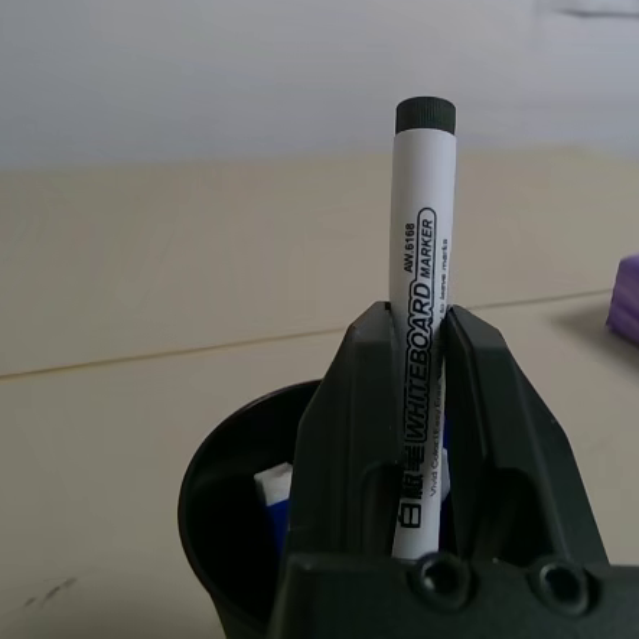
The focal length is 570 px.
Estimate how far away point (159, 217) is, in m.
0.62
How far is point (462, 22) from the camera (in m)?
1.12
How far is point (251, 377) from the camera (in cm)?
36.3
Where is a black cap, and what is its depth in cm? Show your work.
Location: (426, 111)
Edges: (397, 115), (455, 115)
Span in pixels = 455 - 397 = 58 px
True span ≈ 1.2 cm
Depth = focal length * true span / span in pixels = 570 * 1.2 / 58 = 11.8 cm
